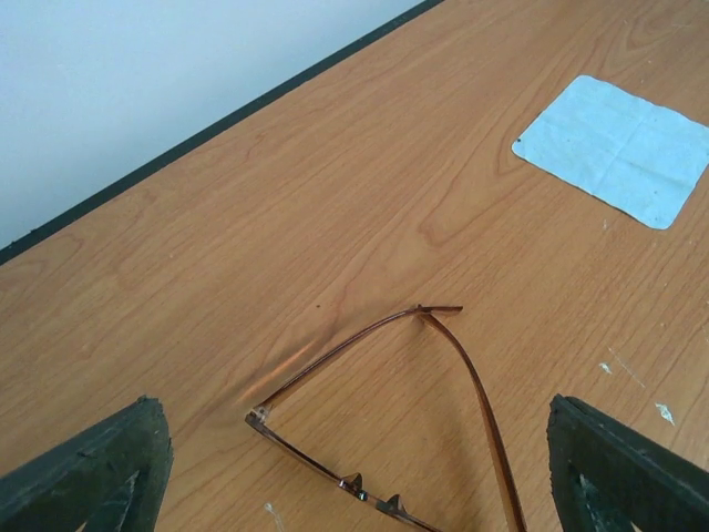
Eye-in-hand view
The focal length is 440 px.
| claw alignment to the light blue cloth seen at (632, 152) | Right: 23.3 centimetres, then up: 0.8 centimetres |
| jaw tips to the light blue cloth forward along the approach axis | 30.2 centimetres |
